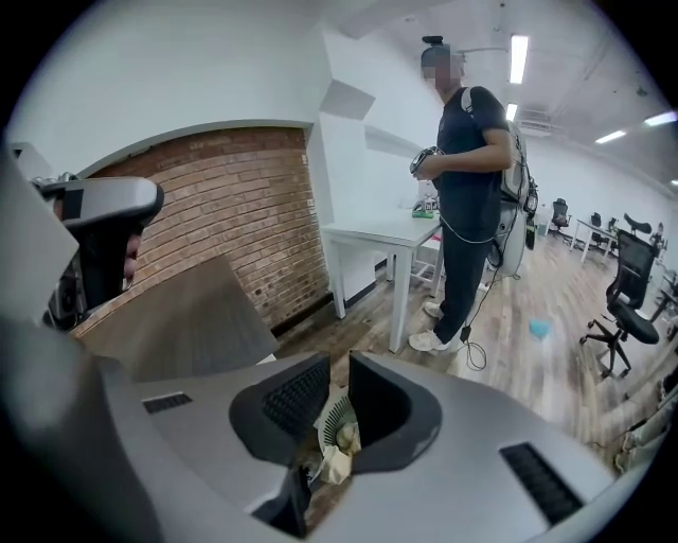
> The spot at column 317, row 208 vs the spot at column 262, row 352, which is nearer the lens?
The spot at column 262, row 352
> What depth does the camera see the spot at column 326, row 327 at? Round it. Write numbers in words.
Forty-eight inches
> which one closer to camera, the spot at column 216, row 365 or the spot at column 264, row 263?
The spot at column 216, row 365
